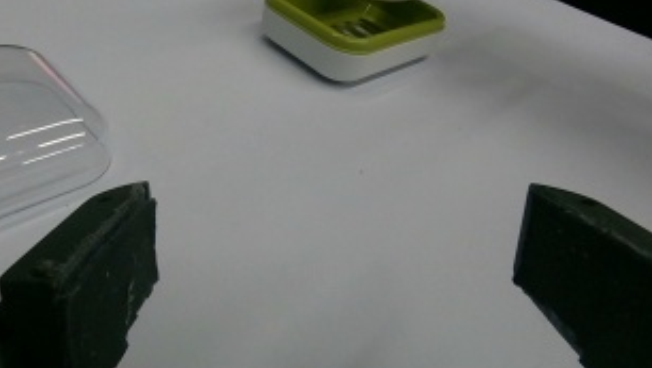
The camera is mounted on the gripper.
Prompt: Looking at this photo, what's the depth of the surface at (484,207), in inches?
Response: 10.7 in

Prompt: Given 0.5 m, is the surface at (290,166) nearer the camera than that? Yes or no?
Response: Yes

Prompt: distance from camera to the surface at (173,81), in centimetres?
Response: 28.5 cm

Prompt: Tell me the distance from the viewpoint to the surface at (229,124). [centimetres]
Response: 26.7 cm

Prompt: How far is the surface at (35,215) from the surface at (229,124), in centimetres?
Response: 11.3 cm

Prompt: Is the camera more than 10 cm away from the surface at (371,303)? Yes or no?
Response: Yes

